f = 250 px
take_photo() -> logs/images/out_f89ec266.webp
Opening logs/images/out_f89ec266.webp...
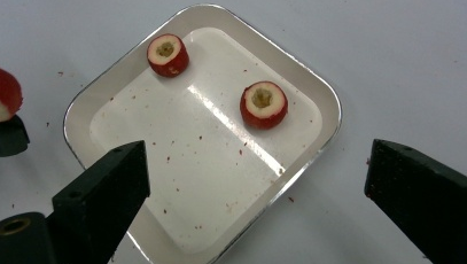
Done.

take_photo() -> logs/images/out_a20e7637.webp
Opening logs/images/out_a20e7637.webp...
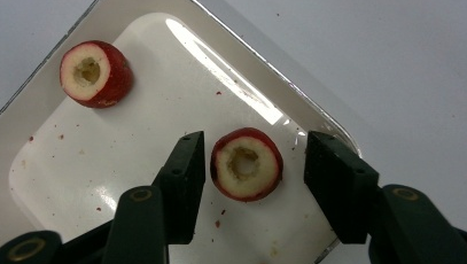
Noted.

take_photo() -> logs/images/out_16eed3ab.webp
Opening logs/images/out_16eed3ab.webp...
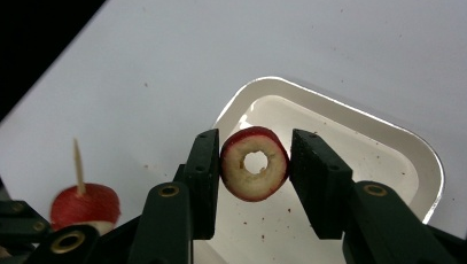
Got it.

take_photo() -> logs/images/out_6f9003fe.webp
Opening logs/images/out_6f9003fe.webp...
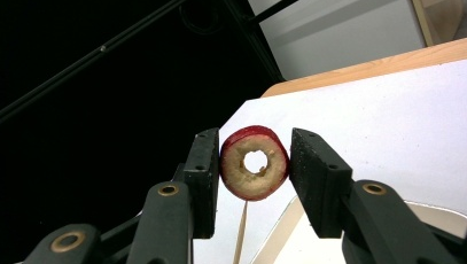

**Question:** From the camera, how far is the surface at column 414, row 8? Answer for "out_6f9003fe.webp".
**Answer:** Approximately 1112 millimetres

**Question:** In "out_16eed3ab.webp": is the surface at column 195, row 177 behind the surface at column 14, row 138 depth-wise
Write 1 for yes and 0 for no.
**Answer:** 0

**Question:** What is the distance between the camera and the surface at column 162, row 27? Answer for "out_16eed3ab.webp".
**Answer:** Approximately 313 millimetres

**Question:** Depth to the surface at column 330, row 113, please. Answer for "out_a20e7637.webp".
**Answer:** Approximately 118 millimetres

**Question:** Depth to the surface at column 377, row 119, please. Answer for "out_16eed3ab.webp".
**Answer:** Approximately 159 millimetres

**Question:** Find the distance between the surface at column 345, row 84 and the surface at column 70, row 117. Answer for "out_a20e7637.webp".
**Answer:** Approximately 142 millimetres

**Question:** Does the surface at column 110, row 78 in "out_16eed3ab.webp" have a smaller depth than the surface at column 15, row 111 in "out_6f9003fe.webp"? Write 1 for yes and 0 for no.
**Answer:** 1

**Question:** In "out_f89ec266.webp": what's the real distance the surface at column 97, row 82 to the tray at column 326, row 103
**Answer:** Approximately 164 millimetres

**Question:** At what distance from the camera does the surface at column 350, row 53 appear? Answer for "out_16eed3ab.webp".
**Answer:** Approximately 203 millimetres

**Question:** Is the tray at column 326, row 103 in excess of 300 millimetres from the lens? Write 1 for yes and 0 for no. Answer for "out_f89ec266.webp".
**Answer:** 0

